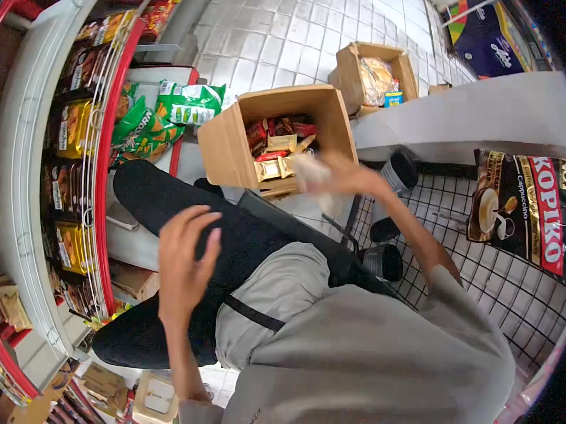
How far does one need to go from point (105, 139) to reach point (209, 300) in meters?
0.47

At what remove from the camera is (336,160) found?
1.344 ft

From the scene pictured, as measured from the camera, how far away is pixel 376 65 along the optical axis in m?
0.74

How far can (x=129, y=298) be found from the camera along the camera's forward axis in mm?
693

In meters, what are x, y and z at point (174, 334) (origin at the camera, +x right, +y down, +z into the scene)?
(-0.171, 0.202, 0.282)

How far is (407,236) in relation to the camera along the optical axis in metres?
0.36

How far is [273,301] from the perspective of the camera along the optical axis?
15.99 inches

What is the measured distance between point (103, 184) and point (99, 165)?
0.05m

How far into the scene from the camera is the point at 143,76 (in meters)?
0.68

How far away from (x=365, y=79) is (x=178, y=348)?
104.9 centimetres

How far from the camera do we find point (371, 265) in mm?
662

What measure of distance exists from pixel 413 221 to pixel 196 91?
2.572 feet

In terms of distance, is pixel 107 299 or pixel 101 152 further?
pixel 107 299

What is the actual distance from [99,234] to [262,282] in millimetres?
433

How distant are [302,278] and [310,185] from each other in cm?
18.7

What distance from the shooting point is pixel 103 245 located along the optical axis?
0.43 m

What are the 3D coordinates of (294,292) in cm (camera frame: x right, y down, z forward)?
(2.4, 15.6, 40.1)

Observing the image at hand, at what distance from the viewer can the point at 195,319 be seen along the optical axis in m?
0.47

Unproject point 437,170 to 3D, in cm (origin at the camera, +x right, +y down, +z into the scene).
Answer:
(47.7, -12.2, 53.3)
